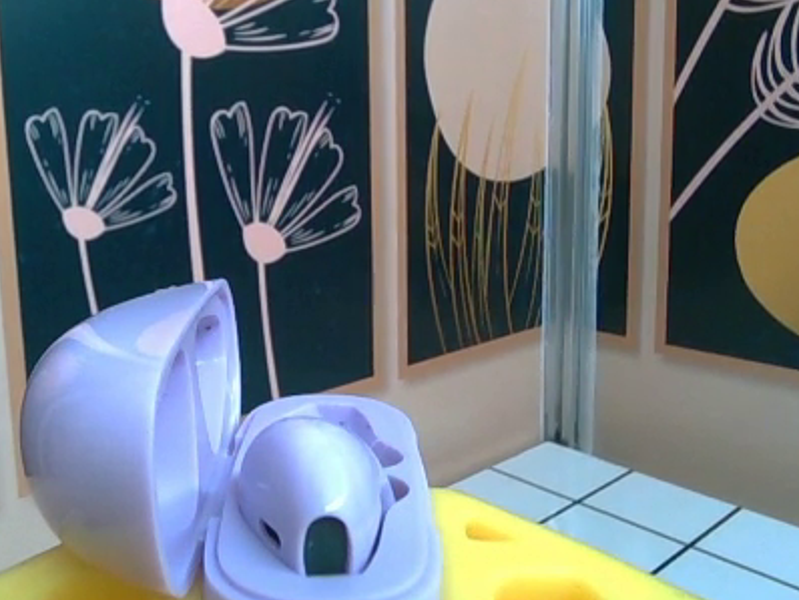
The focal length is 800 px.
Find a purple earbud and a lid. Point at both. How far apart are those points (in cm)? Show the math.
Purple earbud: at (312, 486), depth ≈ 6.5 cm
Lid: at (129, 416), depth ≈ 6.2 cm
Difference across the image ≈ 1.6 cm
Depth difference = 6.5 - 6.2 = 0.3 cm
Total distance = √(difference across the image² + depth difference²) = √(1.6² + 0.3²) = 1.6 cm
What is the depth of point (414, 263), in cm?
73.0
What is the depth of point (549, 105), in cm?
83.5
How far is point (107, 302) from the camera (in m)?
0.542
